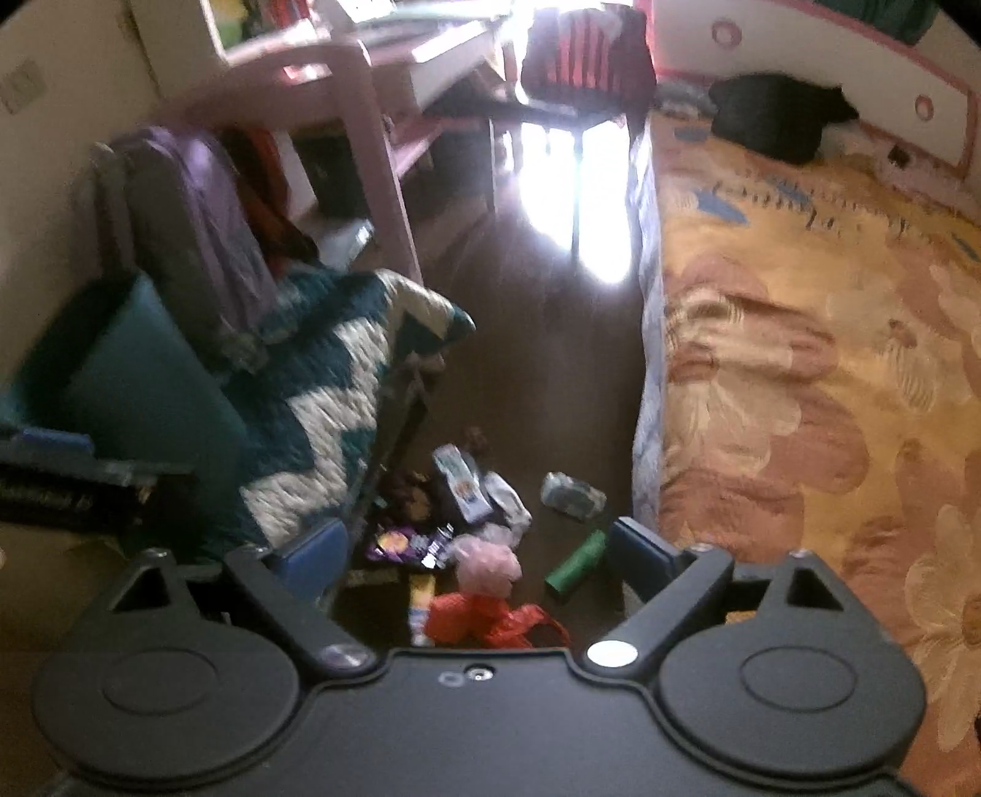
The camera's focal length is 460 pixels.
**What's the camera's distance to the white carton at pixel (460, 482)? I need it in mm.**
881

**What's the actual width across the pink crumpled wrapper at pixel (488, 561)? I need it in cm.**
10.9

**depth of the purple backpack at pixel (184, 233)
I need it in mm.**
513

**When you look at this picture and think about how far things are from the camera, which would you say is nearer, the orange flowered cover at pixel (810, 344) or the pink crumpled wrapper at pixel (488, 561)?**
orange flowered cover

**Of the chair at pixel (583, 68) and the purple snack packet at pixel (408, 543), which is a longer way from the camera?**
chair

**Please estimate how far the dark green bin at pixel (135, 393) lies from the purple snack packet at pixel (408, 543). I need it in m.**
0.562

